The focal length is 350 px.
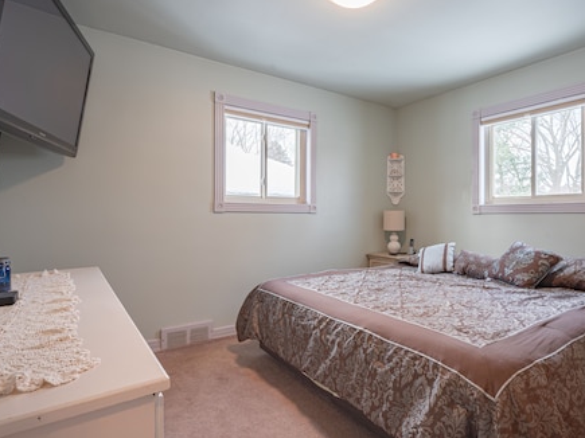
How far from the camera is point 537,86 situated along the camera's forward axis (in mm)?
2998

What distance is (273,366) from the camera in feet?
9.05

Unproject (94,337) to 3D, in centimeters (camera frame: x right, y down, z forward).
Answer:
(-55, 34, 110)

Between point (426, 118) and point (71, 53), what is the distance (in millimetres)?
3493

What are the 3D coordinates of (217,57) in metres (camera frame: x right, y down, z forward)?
(-0.66, -1.48, 3.31)

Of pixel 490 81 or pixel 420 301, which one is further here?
pixel 490 81

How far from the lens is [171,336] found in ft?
10.5

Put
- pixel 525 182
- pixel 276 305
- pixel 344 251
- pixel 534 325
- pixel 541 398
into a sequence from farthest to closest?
pixel 344 251 > pixel 525 182 > pixel 276 305 > pixel 534 325 > pixel 541 398

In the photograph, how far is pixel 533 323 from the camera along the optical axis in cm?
160

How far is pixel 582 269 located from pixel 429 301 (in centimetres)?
127

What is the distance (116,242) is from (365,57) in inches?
104

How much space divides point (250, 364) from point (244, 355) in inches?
8.3

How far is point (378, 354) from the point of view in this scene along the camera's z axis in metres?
1.60

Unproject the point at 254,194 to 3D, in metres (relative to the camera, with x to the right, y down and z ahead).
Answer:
(-0.36, -0.26, 3.74)

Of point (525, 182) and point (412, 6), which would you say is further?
point (525, 182)

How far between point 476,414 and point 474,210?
2.83 meters

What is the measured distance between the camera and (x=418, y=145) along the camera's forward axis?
4.22m

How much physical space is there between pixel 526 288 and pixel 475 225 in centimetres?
126

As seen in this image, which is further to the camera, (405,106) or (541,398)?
(405,106)

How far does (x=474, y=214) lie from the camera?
355 cm

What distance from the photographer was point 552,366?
4.17ft

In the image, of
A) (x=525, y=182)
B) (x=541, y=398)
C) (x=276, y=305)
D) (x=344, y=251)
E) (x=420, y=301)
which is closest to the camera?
(x=541, y=398)

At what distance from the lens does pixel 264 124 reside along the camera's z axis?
374cm
